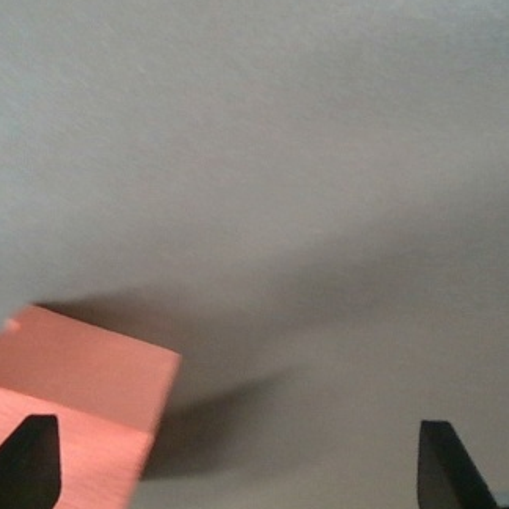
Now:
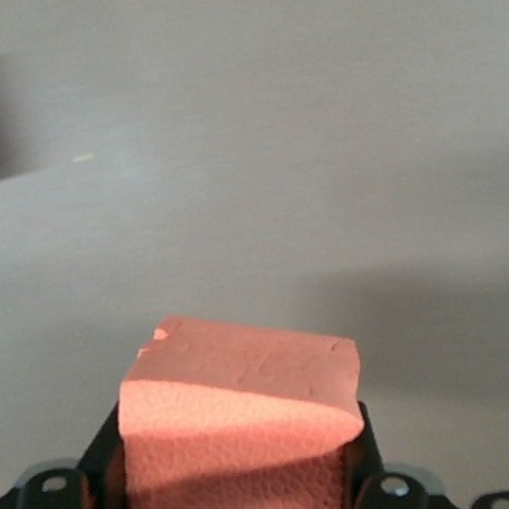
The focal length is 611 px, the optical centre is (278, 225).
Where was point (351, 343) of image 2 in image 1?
moved
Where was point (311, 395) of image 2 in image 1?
moved
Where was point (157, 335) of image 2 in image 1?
moved
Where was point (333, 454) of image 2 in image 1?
moved
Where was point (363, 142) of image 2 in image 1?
out of view
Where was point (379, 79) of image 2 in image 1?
out of view
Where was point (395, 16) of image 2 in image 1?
out of view
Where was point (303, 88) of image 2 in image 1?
out of view
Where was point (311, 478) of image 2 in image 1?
moved
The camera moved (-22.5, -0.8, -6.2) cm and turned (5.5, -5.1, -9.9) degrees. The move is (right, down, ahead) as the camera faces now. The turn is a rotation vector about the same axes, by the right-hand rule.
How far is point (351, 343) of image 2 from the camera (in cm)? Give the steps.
Match in image 1: it moved, so can't triangulate
Estimated depth: about 19.2 cm
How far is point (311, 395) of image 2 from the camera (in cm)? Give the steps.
Match in image 1: it moved, so can't triangulate
Estimated depth: about 14.7 cm
